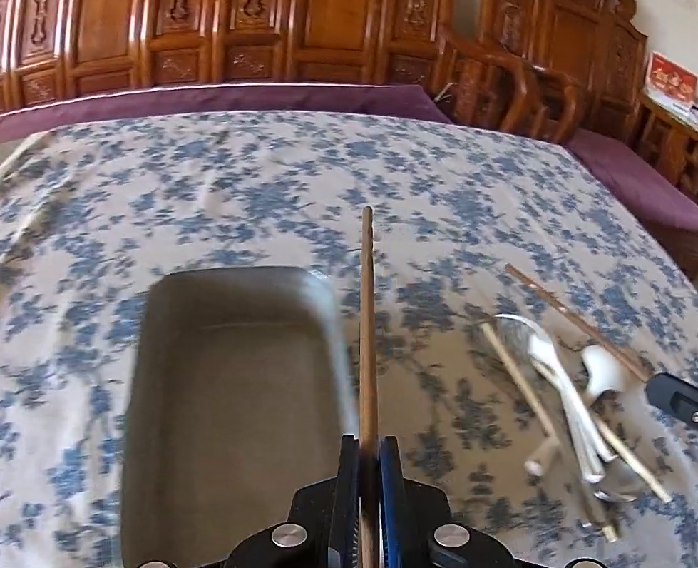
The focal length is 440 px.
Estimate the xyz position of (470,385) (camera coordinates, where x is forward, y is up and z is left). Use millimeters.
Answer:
(307, -74, -89)

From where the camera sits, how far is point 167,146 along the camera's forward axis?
0.55 metres

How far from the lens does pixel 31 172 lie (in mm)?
483

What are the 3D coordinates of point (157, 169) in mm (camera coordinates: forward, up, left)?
(501, 149, 239)

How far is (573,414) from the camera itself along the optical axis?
0.912 ft

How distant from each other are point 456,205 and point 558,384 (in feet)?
0.90

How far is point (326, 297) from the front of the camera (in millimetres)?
291

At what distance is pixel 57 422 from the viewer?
23.9 centimetres

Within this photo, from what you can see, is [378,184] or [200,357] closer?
[200,357]

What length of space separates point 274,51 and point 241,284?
1.13 meters

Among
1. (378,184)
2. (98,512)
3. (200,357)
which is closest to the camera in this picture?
(98,512)

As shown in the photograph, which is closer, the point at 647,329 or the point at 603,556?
the point at 603,556

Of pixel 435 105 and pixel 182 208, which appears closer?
pixel 182 208

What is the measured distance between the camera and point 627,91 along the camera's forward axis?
1.32 metres

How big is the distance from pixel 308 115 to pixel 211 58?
718 mm

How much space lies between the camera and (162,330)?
0.913ft

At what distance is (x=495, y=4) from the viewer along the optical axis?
1172 millimetres

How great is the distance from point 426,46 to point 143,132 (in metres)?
0.97

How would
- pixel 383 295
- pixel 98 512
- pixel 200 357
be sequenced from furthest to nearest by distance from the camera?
pixel 383 295 > pixel 200 357 > pixel 98 512

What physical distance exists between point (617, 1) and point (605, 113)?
469mm

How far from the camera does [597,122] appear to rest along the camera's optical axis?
1371 millimetres

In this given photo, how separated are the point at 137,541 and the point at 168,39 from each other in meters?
1.34

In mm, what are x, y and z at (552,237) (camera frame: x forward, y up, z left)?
(493, 62, -247)
